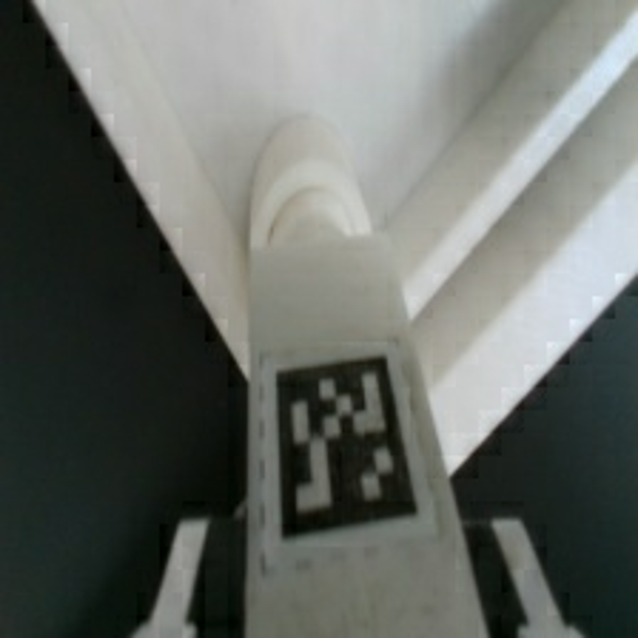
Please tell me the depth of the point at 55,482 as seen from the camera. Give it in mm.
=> ~157 mm.
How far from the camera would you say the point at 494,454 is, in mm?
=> ~182 mm.
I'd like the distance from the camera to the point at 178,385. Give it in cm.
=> ~15.4 cm.
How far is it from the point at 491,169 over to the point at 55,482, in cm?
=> ~15.5 cm.
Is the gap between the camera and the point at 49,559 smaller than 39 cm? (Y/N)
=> Y.
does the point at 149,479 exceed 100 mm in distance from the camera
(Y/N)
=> Y.
